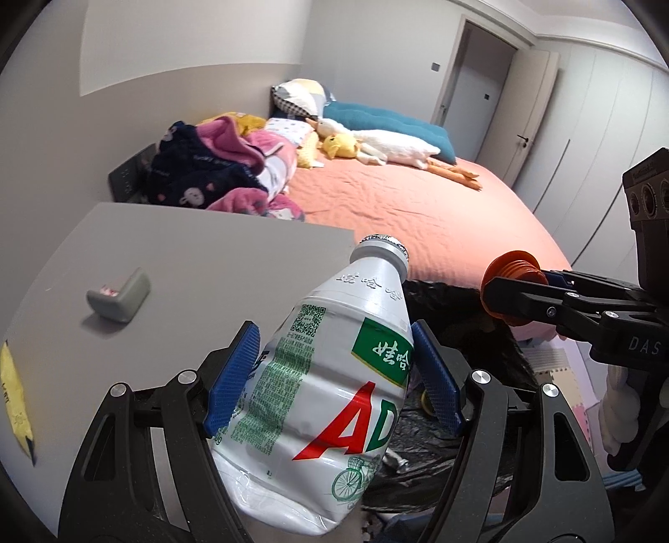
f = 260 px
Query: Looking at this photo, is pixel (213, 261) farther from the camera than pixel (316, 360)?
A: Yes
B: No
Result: A
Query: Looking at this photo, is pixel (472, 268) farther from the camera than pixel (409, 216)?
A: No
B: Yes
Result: A
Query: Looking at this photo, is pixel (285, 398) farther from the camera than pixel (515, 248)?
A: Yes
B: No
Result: B
